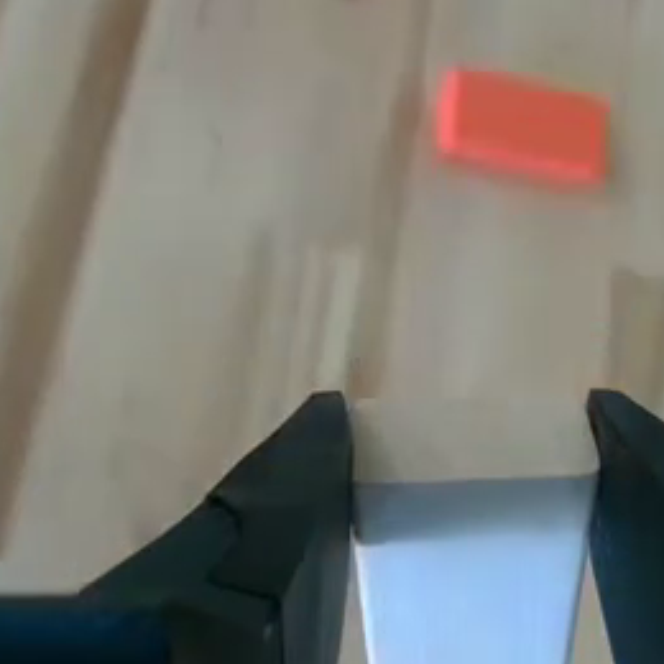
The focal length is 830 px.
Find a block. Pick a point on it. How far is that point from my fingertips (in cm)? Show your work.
Where the fingertips would meet: at (467, 437), depth ≈ 11.0 cm
Block: at (524, 128), depth ≈ 29.6 cm
Forward = object depth - fingertip depth = 29.6 - 11.0 = 18.6 cm
Right of the fingertips ≈ 3.8 cm
Down from the fingertips ≈ -7.8 cm
Distance = sqrt(forward^2 + right^2 + down^2) = sqrt(18.6^2 + 3.8^2 + (-7.8)^2) = 20.5 cm
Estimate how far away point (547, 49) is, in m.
0.324
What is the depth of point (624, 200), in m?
0.319
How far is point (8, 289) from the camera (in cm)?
24.9
